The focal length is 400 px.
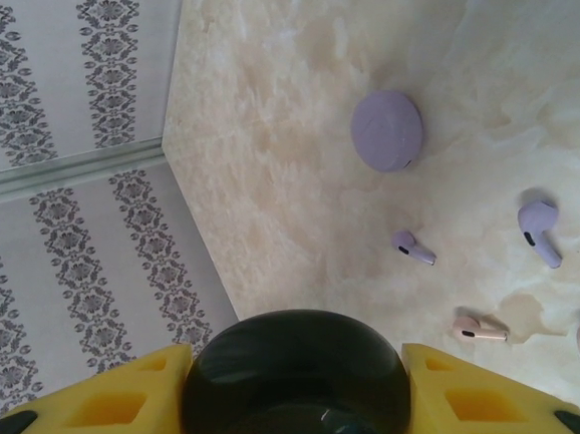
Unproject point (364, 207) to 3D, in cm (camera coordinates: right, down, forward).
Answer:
(5.6, -0.7, 29.8)

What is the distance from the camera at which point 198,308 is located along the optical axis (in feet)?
2.39

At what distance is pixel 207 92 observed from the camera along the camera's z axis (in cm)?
48.1

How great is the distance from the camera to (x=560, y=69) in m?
0.16

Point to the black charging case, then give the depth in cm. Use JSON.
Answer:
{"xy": [294, 369], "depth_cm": 7.2}

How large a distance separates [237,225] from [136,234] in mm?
296

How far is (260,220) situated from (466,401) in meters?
0.41

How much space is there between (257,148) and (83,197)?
46.8 centimetres

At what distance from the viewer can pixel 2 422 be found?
62 mm

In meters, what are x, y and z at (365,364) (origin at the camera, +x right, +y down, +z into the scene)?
(0.014, 0.028, 0.074)

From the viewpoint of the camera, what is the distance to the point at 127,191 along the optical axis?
76.1 cm

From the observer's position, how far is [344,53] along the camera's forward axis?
26.4cm

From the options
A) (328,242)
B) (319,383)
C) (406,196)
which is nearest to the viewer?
(319,383)

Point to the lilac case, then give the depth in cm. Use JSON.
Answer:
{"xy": [387, 128], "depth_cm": 22.7}

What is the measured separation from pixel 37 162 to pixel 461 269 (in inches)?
28.34

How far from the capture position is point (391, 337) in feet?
1.05

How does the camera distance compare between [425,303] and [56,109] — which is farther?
[56,109]

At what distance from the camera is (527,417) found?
6.3 centimetres

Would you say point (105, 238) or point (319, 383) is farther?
point (105, 238)
